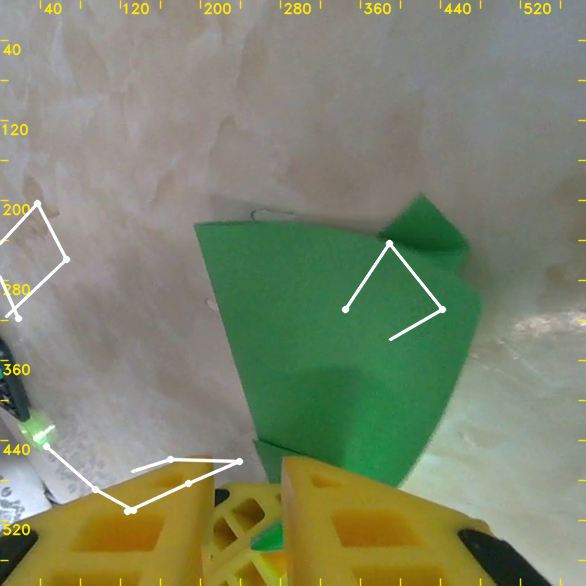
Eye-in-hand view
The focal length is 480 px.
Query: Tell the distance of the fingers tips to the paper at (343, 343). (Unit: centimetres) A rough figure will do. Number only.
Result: 6
